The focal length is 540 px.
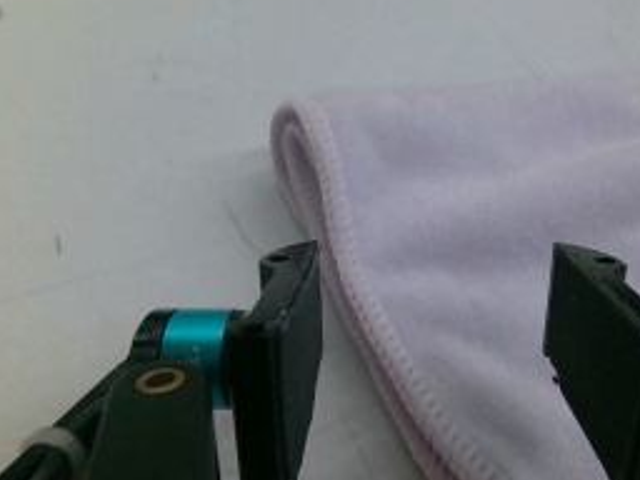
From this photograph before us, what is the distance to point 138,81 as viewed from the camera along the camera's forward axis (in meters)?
0.185

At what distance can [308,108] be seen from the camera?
143mm

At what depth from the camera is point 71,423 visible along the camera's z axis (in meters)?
0.073

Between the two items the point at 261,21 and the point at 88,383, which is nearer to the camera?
the point at 88,383

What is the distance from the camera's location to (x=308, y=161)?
0.480 feet

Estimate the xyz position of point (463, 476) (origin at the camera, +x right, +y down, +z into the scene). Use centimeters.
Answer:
(2.5, 4.0, 8.9)

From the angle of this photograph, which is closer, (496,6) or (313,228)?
(313,228)

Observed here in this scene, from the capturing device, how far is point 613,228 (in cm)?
17.4

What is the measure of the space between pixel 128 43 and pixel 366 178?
10.3cm

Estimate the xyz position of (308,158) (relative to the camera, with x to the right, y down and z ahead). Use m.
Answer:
(-0.003, -0.021, 0.145)

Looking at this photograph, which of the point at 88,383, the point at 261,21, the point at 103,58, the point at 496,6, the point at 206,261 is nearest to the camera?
the point at 88,383

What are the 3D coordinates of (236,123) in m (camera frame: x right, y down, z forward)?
(-0.026, -0.037, 0.179)

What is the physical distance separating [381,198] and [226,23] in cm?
10.6

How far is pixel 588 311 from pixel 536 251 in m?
0.081

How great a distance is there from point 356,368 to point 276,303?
0.057 m

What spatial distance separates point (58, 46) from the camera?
0.624ft

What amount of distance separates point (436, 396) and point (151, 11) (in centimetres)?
17.5

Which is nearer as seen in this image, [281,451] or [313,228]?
[281,451]

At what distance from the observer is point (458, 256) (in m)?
0.153

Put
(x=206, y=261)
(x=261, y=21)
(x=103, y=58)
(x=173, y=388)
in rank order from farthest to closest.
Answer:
(x=261, y=21), (x=103, y=58), (x=206, y=261), (x=173, y=388)

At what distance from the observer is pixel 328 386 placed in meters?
0.128

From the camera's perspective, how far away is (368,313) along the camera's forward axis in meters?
0.121

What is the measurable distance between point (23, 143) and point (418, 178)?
0.112 m
